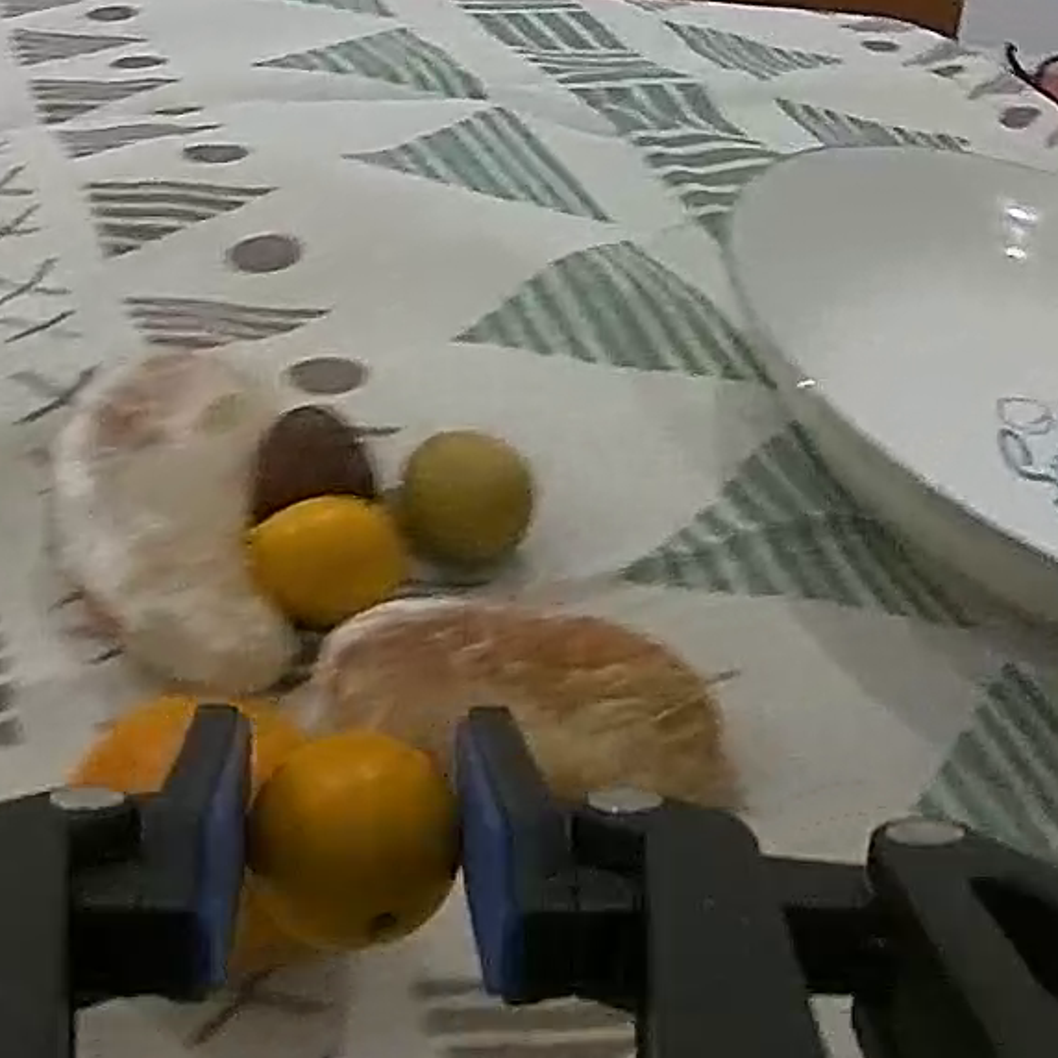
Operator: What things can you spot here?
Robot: Round fruits, bread-like pieces, a white dish, a patterned cloth, a gripper
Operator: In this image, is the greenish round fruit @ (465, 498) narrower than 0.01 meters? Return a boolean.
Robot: False
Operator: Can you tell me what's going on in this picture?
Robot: A gripper with blue-lined jaws is around a round orange fruit, with other fruits, bread-like pieces and a white dish on a patterned cloth.
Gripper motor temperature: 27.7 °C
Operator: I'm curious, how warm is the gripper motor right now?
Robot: 27.7 °C
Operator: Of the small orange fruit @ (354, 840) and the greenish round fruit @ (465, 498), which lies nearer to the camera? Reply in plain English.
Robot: Of the small orange fruit @ (354, 840) and the greenish round fruit @ (465, 498), nearest the camera position is the small orange fruit.
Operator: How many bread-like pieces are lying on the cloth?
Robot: Two
